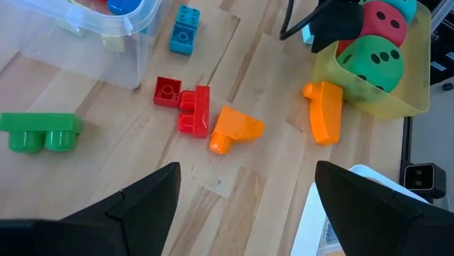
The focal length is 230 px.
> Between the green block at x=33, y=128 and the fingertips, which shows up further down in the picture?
the fingertips
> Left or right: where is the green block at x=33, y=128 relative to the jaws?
left
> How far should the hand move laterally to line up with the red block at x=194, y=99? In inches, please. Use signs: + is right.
-2.2
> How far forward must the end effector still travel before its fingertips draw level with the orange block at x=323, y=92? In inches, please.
10.3
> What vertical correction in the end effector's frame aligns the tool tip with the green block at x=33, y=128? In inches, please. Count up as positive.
-0.9
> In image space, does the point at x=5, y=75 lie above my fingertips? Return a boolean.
true
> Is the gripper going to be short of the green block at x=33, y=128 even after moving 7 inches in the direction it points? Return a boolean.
false
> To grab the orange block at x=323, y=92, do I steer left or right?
right
